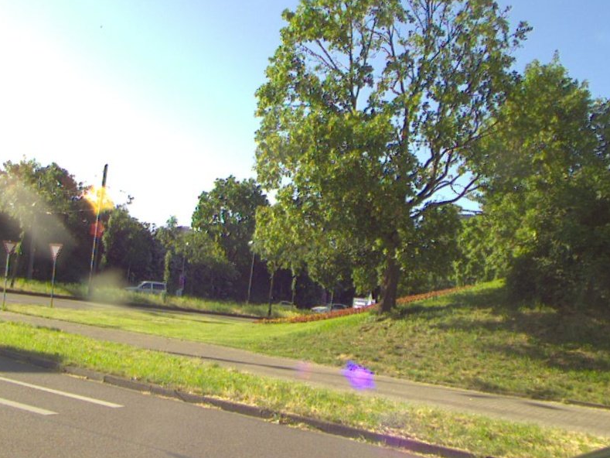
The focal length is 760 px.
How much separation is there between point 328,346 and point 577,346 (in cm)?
670

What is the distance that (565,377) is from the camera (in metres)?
17.6

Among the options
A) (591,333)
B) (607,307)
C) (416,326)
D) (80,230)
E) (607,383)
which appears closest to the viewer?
(607,383)

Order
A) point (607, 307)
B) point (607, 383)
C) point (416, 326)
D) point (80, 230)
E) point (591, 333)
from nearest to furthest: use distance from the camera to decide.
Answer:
point (607, 383), point (591, 333), point (607, 307), point (416, 326), point (80, 230)

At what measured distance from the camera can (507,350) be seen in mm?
19769

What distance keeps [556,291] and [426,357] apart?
4.73 metres

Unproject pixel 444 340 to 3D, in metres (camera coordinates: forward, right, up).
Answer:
(21.22, 3.71, -2.93)

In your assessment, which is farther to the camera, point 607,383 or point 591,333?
point 591,333

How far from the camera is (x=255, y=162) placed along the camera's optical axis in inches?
923

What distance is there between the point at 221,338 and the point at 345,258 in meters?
17.6

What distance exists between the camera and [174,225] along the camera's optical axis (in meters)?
52.0

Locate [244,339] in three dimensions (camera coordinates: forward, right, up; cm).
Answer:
(2586, -209, -362)

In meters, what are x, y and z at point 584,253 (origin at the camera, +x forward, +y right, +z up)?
(22.28, 7.55, -0.71)

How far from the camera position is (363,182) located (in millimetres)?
22862

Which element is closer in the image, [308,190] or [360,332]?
[308,190]

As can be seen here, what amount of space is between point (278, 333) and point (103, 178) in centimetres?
2572

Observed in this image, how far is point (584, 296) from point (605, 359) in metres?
2.97

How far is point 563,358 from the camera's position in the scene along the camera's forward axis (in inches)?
746

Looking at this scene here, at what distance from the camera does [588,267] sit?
21233 millimetres

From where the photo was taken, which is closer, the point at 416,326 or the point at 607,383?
the point at 607,383

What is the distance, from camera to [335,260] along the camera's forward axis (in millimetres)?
42056

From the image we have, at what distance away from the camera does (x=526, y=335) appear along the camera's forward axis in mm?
20567

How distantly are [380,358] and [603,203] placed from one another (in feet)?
24.3
